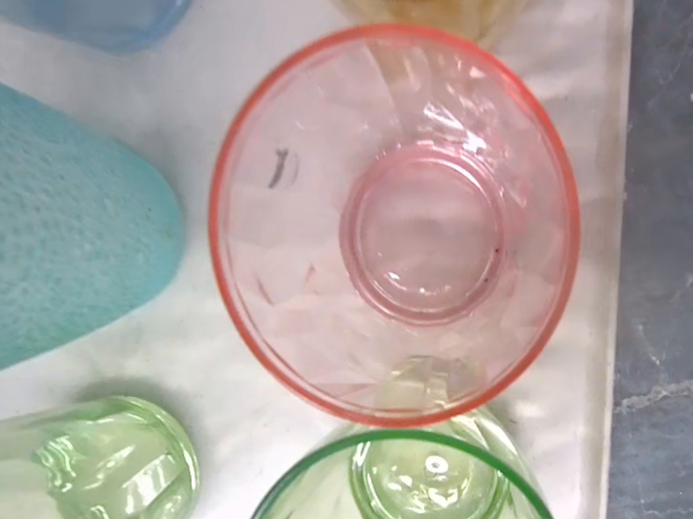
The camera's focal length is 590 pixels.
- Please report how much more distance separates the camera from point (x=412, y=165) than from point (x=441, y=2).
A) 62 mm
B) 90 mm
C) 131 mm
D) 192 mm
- B) 90 mm
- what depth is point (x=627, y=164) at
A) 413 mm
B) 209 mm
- B) 209 mm
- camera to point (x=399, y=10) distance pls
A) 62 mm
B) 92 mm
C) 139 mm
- C) 139 mm
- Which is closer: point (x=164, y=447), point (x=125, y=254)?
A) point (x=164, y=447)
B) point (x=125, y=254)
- B) point (x=125, y=254)
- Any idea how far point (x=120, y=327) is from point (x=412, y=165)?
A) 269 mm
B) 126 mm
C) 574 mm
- B) 126 mm
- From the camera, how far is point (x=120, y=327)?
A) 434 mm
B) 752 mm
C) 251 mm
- C) 251 mm
